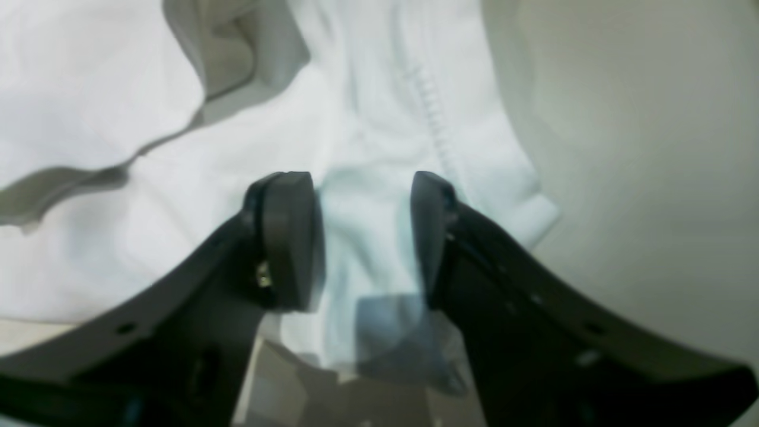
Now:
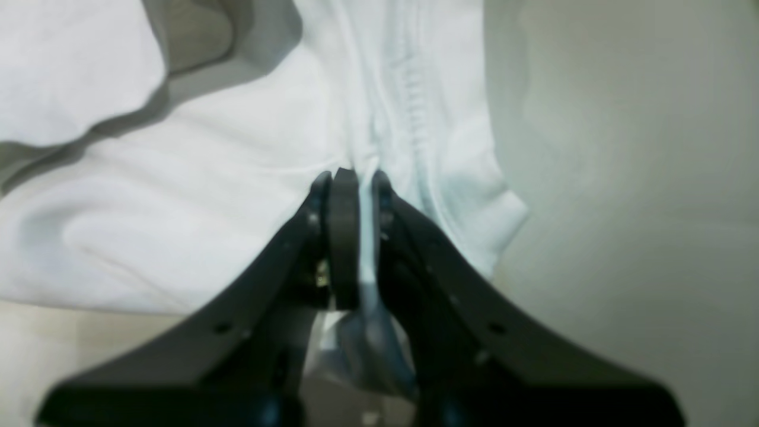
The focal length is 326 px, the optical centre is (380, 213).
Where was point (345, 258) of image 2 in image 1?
moved
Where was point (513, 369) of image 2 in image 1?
on the gripper
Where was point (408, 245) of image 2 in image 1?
on the gripper
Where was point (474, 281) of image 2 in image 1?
on the gripper
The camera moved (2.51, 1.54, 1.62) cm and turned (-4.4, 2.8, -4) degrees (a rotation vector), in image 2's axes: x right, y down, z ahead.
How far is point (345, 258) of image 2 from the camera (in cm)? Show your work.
In image 1: it moved, so can't triangulate
Depth by eye: about 9.6 cm
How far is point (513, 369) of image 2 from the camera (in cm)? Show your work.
In image 1: it moves with the camera, so can't triangulate
Depth by eye: about 4.7 cm
